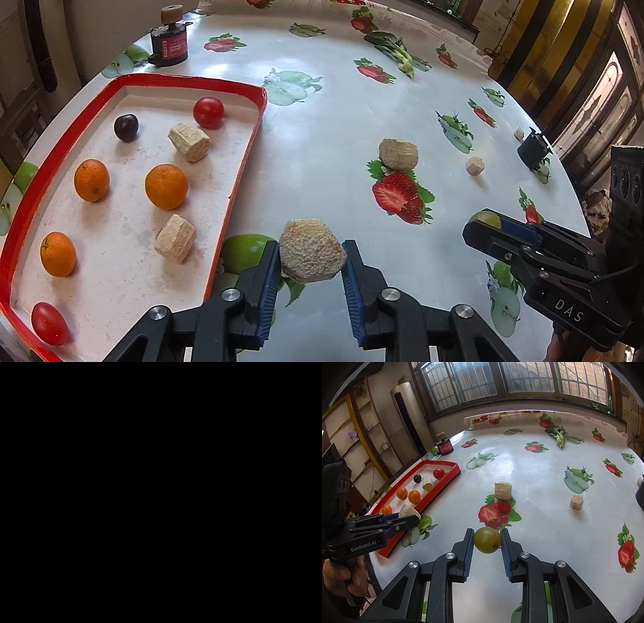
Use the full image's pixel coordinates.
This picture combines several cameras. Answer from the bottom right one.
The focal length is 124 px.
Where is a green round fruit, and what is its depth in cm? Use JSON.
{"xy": [487, 539], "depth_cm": 10.9}
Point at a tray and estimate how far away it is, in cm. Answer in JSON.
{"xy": [440, 484], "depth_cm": 27.6}
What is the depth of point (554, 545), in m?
0.151
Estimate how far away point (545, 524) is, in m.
0.177
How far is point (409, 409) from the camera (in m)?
1.219
